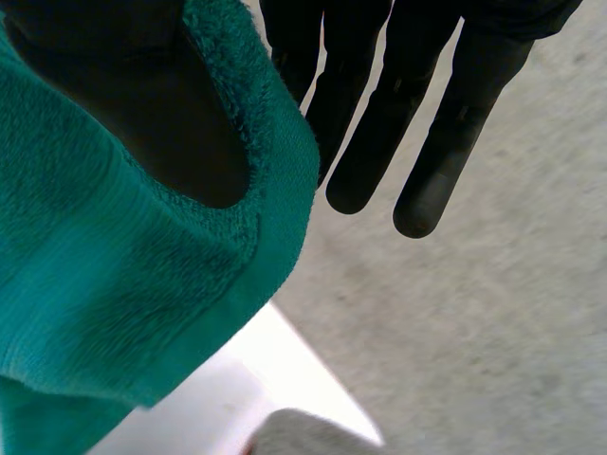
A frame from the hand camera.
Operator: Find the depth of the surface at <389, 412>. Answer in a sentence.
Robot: The surface at <389, 412> lies at roughly 667 millimeters from the camera.
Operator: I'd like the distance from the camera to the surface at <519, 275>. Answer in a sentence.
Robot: The distance between the lens and the surface at <519, 275> is 562 millimeters.
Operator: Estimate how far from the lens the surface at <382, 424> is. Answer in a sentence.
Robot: From the lens, the surface at <382, 424> is about 675 millimeters away.
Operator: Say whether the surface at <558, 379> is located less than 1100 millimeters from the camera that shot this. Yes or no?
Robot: yes
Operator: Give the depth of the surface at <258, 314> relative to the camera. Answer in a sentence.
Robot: The surface at <258, 314> lies at roughly 641 millimeters from the camera.
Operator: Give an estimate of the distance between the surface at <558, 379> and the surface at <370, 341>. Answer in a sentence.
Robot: The estimated distance from the surface at <370, 341> to the surface at <558, 379> is 287 millimeters.
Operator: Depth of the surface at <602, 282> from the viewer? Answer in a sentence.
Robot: The camera's distance to the surface at <602, 282> comes out to 522 millimeters.
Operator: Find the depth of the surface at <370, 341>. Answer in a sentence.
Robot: The range from the camera to the surface at <370, 341> is 659 millimeters.
